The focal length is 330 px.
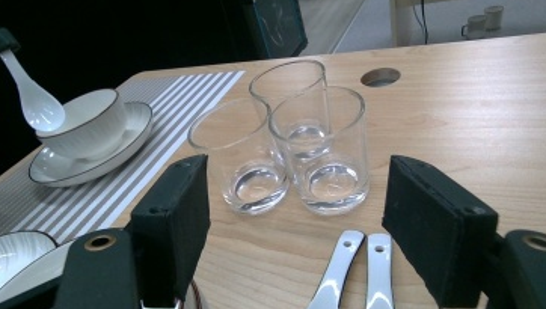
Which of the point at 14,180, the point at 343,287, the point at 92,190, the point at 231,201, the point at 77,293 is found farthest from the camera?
the point at 14,180

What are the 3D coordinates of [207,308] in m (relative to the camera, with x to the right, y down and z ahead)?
(-0.037, 0.086, 0.181)

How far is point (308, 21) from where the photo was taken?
2.70m

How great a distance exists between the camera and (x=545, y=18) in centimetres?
171.2

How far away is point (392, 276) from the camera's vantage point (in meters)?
0.22

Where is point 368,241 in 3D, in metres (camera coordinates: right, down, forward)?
(0.069, 0.063, 0.235)

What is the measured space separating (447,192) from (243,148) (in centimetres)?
18.5

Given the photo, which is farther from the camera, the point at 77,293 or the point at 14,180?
the point at 14,180

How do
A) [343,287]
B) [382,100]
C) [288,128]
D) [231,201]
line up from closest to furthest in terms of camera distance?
1. [343,287]
2. [288,128]
3. [231,201]
4. [382,100]

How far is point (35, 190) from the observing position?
0.45 meters

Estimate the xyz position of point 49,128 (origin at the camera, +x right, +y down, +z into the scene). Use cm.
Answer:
(-28.2, -3.2, 40.6)

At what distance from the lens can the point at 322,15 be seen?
2.74m

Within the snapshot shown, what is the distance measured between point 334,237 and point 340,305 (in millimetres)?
55

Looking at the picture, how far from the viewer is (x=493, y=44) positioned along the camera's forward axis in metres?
0.41

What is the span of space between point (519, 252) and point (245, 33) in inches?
63.37

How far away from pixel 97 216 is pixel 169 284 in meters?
0.34

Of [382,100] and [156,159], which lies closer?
[382,100]

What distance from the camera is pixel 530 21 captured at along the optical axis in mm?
1736

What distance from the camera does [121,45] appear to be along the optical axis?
1412 mm

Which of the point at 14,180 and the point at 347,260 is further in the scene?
the point at 14,180

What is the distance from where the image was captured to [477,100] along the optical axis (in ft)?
1.11

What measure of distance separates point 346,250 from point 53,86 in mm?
1281

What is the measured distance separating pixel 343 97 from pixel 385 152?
8.4cm
